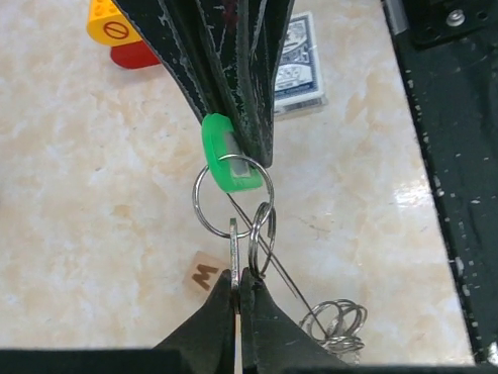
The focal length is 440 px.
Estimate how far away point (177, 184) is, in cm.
41.5
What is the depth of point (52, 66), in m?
0.513
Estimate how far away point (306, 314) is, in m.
0.346
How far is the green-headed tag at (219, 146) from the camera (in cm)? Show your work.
Real span ≈ 2.4 cm
Opposite edges: (204, 118), (244, 190)
Span in the image = √((244 − 204)² + (190 − 118)²) = 82 px
Depth = focal length × real span ÷ span in the image = 440 × 2.4 ÷ 82 = 12.9 cm
